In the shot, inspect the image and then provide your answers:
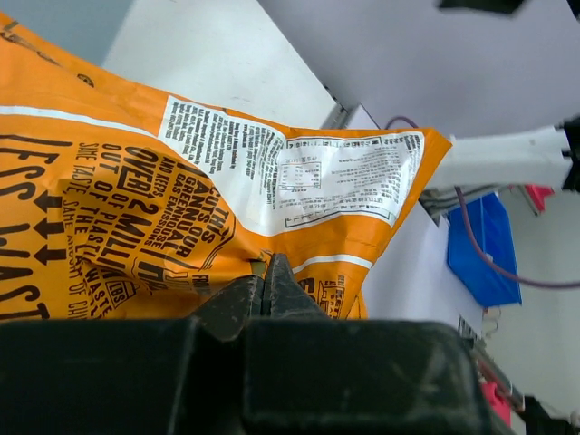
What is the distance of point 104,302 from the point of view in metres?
0.123

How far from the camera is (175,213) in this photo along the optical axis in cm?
13.2

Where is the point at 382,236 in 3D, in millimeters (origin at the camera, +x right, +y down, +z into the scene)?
(45, 7, 160)

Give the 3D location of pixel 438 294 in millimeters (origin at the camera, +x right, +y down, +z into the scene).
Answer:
(343, 161, 783)

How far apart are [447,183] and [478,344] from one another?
0.525 meters

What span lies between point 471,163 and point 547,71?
0.328 meters

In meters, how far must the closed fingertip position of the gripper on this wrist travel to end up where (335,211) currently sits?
0.040

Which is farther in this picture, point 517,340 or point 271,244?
point 517,340

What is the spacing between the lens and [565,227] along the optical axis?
226.7cm

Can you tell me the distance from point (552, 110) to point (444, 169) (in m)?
0.362

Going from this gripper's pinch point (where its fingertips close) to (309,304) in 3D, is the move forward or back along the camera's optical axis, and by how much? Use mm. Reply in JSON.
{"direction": "back", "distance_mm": 60}

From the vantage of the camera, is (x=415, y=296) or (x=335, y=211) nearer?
(x=335, y=211)

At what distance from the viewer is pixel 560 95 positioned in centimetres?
63.1

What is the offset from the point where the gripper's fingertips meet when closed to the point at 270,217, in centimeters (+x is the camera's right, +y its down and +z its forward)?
(-0.1, -1.8, 2.1)

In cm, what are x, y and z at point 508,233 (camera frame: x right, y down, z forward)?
(65.1, 3.5, 101.6)

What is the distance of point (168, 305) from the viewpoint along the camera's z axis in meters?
0.134

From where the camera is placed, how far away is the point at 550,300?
2073mm

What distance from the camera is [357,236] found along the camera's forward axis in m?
0.156

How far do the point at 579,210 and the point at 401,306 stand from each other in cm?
234.4

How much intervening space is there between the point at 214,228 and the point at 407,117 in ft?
2.392

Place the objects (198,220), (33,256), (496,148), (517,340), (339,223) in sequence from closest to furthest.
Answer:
1. (33,256)
2. (198,220)
3. (339,223)
4. (496,148)
5. (517,340)

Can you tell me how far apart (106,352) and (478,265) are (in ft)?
2.994

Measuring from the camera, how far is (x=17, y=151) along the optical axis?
110 millimetres

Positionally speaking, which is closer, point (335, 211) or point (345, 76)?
point (335, 211)

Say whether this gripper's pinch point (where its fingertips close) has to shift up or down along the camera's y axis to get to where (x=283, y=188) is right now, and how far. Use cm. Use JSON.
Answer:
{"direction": "up", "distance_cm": 3.3}

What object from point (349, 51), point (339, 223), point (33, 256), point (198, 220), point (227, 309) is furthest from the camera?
point (349, 51)

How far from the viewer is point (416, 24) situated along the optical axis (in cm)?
63.7
